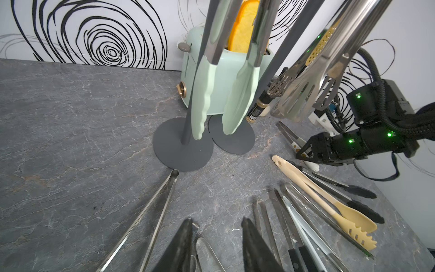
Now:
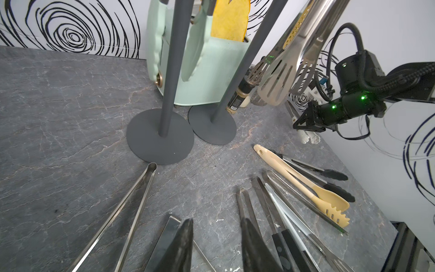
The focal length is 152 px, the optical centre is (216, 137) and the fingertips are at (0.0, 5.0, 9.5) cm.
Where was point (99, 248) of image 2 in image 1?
[127, 245]
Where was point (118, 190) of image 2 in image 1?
[144, 193]
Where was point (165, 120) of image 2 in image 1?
[188, 130]
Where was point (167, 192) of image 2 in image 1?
[187, 198]
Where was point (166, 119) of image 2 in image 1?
[189, 129]
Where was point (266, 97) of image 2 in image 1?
[286, 113]
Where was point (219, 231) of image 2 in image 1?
[235, 240]
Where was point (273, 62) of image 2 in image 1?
[296, 79]
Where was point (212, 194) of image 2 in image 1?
[229, 203]
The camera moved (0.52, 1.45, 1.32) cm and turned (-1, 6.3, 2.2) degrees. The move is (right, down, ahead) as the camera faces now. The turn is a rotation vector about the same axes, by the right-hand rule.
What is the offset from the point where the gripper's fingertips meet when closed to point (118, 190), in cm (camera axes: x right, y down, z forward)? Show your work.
In image 1: (144, 193)
Lens distortion: small
Corrected for the turn = (144, 193) rotated by (1, -6.3, -2.2) degrees = (125, 196)
Parallax in x = 125 - 118 = 7 px, too small to triangulate
Estimated depth ~ 25.1 cm
Right of the camera ~ -16.1 cm
Down from the camera ~ 8.1 cm
Offset = (right, down, depth) - fingertips = (-16.1, 8.1, 25.1) - (0.0, 5.0, 9.5) = (-16.1, 3.1, 15.6) cm
Between the fingers? no
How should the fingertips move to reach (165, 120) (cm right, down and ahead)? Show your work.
In image 1: (188, 130)
Lens distortion: small
Corrected for the turn = (188, 130) rotated by (1, -6.3, -2.2) degrees = (170, 129)
Parallax in y = 129 - 120 = 9 px, too small to triangulate
Estimated depth ~ 29.8 cm
Right of the camera ~ -9.8 cm
Down from the camera ~ -3.0 cm
Offset = (right, down, depth) - fingertips = (-9.8, -3.0, 29.8) - (0.0, 5.0, 9.5) = (-9.8, -8.0, 20.3) cm
Between the fingers? no
